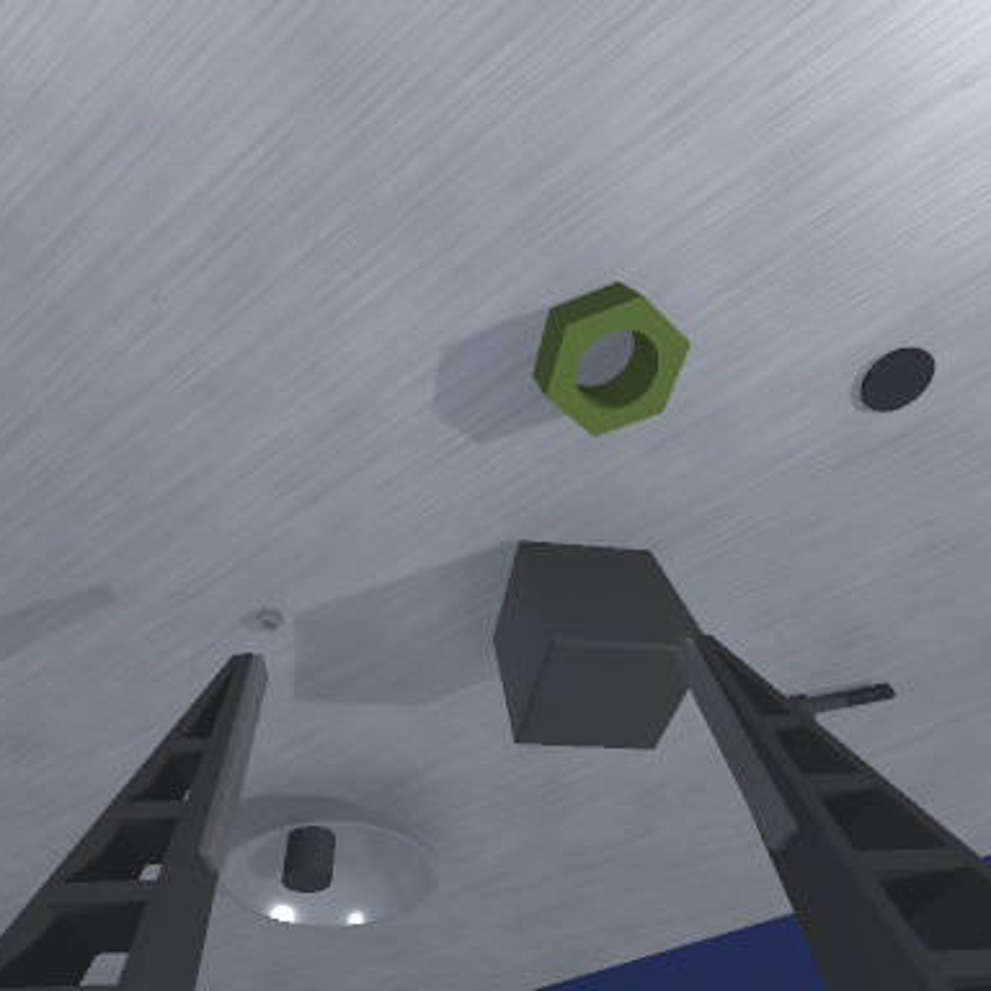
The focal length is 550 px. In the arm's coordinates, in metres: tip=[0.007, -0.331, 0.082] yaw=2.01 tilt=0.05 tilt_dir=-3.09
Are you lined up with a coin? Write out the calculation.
Coin: at (896, 380)
Spot straight below the gripper: (438, 440)
Gap right in the image ≈ 0.159 m
Gap up in the image ≈ 0.015 m
Image right, in the arm's axes = (cos(yaw), sin(yaw)) = (cos(2.01), sin(2.01)) = (-0.425, 0.905)
Image up, in the arm's axes = (-sin(yaw), cos(yaw)) = (-0.905, -0.425)
Move = gap right * image right + gap up * image up = 0.159 * (-0.425, 0.905) + 0.015 * (-0.905, -0.425) = (-0.081, 0.138) m
New position = tip + move = (0.007, -0.331) + (-0.081, 0.138) = (-0.074, -0.193) m
Length of the move = sqrt((-0.081)^2 + 0.138^2) = 0.160 m
Lined up (within 0.02 m)? 0.160 >= 0.02, so no
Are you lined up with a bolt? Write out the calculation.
Bolt: at (842, 698)
Spot straight below the gripper: (438, 440)
Gap right in the image ≈ 0.198 m
Gap up in the image ≈ -0.150 m
Image right, in the arm's axes = (cos(yaw), sin(yaw)) = (cos(2.01), sin(2.01)) = (-0.425, 0.905)
Image up, in the arm's axes = (-sin(yaw), cos(yaw)) = (-0.905, -0.425)
Move = gap right * image right + gap up * image up = 0.198 * (-0.425, 0.905) + (-0.150) * (-0.905, -0.425) = (0.052, 0.243) m
New position = tip + move = (0.007, -0.331) + (0.052, 0.243) = (0.059, -0.088) m
Length of the move = sqrt(0.052^2 + 0.243^2) = 0.249 m
Lined up (within 0.02 m)? 0.249 >= 0.02, so no
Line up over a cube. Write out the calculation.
Cube: at (589, 646)
Spot straight below the gripper: (438, 440)
Gap right in the image ≈ 0.044 m
Gap up in the image ≈ -0.049 m
Image right, in the arm's axes = (cos(yaw), sin(yaw)) = (cos(2.01), sin(2.01)) = (-0.425, 0.905)
Image up, in the arm's axes = (-sin(yaw), cos(yaw)) = (-0.905, -0.425)
Move = gap right * image right + gap up * image up = 0.044 * (-0.425, 0.905) + (-0.049) * (-0.905, -0.425) = (0.026, 0.061) m
New position = tip + move = (0.007, -0.331) + (0.026, 0.061) = (0.033, -0.270) m
Length of the move = sqrt(0.026^2 + 0.061^2) = 0.066 m
Already lined up (within 0.02 m)? 0.066 >= 0.02, so no
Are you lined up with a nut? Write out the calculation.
Nut: at (633, 380)
Spot straight below the gripper: (438, 440)
Gap right in the image ≈ 0.063 m
Gap up in the image ≈ 0.023 m
Image right, in the arm's axes = (cos(yaw), sin(yaw)) = (cos(2.01), sin(2.01)) = (-0.425, 0.905)
Image up, in the arm's axes = (-sin(yaw), cos(yaw)) = (-0.905, -0.425)
Move = gap right * image right + gap up * image up = 0.063 * (-0.425, 0.905) + 0.023 * (-0.905, -0.425) = (-0.048, 0.047) m
New position = tip + move = (0.007, -0.331) + (-0.048, 0.047) = (-0.041, -0.284) m
Length of the move = sqrt((-0.048)^2 + 0.047^2) = 0.067 m
Lined up (within 0.02 m)? 0.067 >= 0.02, so no
